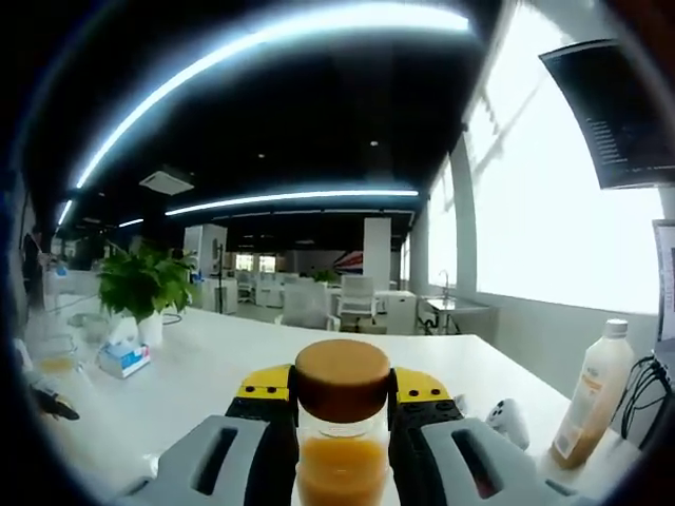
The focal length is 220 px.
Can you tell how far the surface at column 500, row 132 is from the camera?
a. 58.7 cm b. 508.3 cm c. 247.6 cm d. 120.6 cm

d

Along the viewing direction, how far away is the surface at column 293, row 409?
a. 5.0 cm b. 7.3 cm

b

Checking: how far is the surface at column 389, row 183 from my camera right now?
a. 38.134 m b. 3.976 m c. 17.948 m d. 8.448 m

b

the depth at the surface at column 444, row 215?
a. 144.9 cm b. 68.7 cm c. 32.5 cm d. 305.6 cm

d

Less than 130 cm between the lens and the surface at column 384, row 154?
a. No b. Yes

a

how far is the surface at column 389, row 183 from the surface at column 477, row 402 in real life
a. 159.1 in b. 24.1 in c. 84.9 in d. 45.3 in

a

